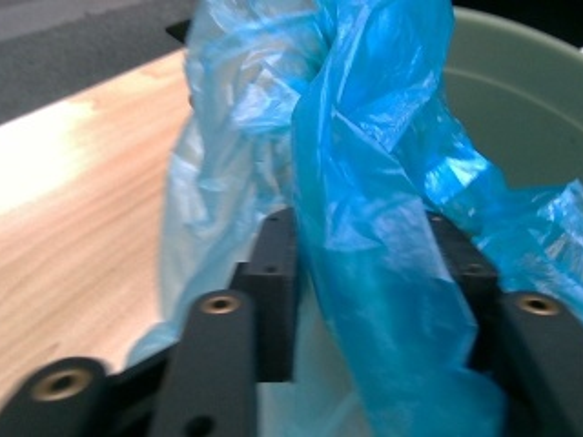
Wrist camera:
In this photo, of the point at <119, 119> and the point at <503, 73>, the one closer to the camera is the point at <503, 73>.
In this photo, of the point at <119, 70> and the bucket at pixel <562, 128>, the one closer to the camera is the bucket at pixel <562, 128>.
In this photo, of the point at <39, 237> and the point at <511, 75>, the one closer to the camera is the point at <511, 75>.
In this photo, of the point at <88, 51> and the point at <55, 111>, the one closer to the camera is the point at <55, 111>.
